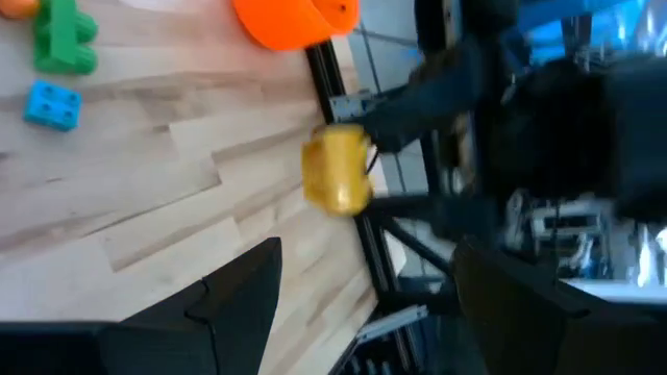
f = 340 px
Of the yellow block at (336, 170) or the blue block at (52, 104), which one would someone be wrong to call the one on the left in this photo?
The yellow block
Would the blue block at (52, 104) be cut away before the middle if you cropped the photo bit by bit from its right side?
No
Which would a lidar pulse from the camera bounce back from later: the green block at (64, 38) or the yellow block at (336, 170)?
The green block
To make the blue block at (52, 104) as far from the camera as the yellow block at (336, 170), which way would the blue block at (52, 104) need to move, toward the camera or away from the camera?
Toward the camera
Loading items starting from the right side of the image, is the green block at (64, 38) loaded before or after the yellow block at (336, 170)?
After
